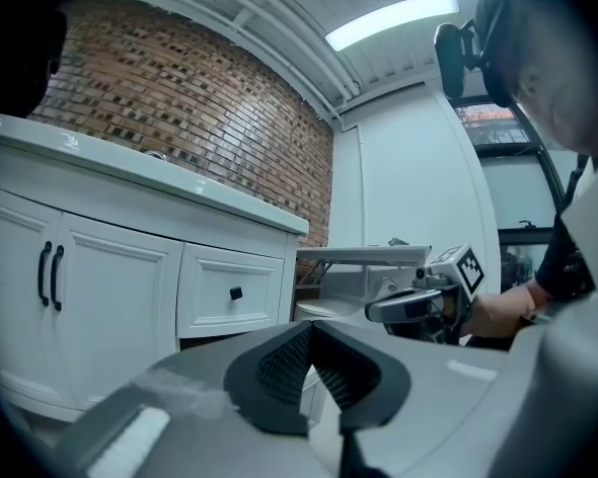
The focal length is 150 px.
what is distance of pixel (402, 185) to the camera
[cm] 103.2 cm
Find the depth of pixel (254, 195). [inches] 36.3 in
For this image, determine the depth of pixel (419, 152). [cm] 96.7 cm
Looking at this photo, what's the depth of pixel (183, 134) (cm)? 61.1 cm
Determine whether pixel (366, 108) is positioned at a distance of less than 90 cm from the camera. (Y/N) N
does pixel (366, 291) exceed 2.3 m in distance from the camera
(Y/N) N
